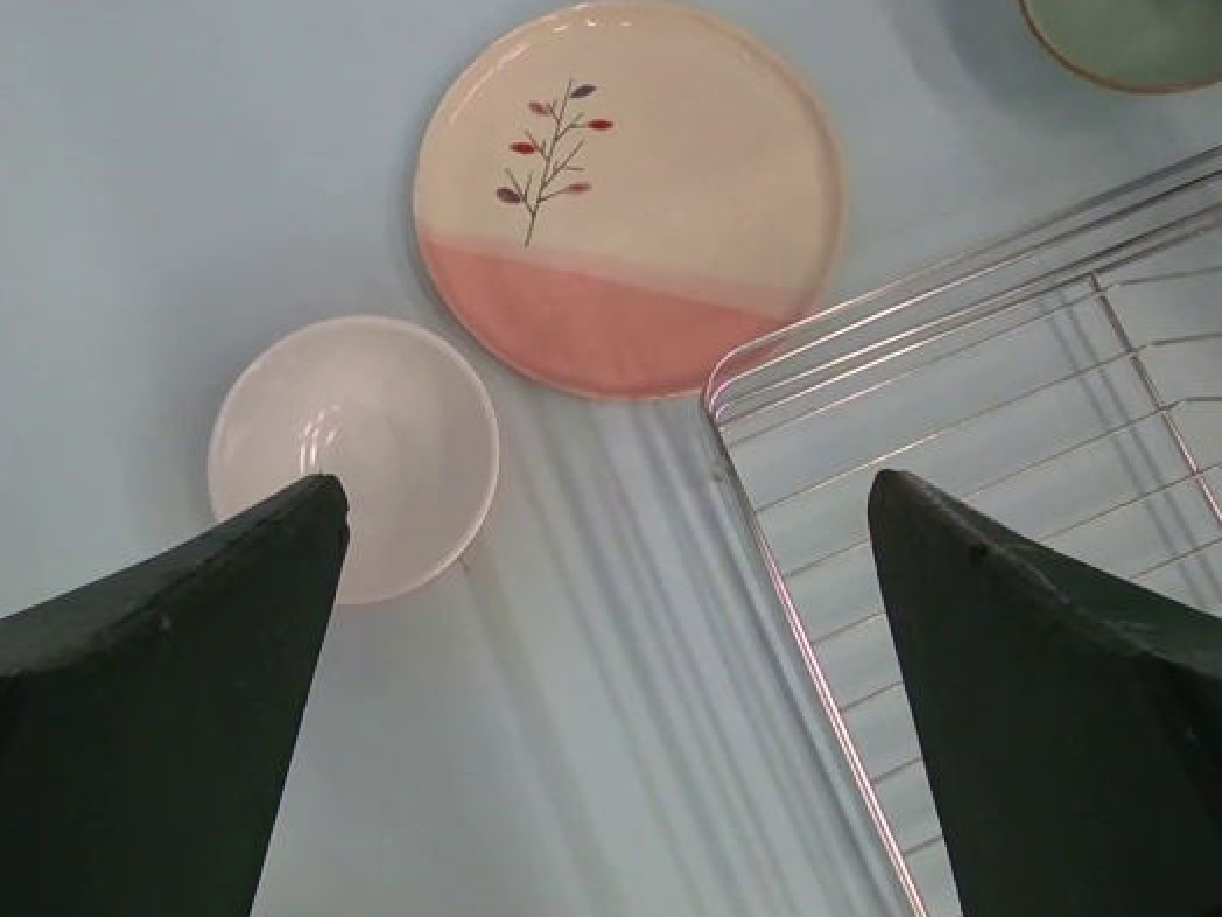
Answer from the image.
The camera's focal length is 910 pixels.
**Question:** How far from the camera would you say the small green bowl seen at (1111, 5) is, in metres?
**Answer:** 0.44

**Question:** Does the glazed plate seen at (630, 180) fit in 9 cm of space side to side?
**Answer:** no

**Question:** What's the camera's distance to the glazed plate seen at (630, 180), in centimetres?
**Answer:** 45

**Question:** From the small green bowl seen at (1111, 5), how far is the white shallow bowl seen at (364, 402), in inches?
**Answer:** 16

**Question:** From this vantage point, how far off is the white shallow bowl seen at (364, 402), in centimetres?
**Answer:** 42

